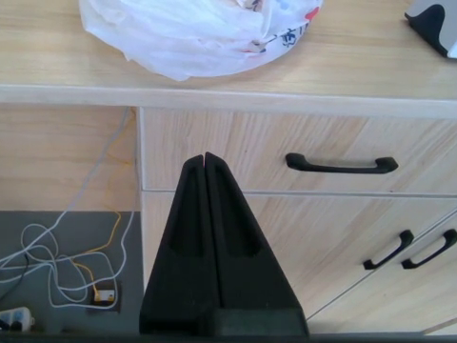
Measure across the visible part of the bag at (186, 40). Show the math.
Actual size ≈ 18.3 cm
Opposite edges: (102, 40), (297, 40)
Size in pixels = 297 − 102 = 195 px
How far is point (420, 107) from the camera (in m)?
0.293
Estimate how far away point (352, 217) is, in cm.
44.2
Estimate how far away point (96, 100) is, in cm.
26.8
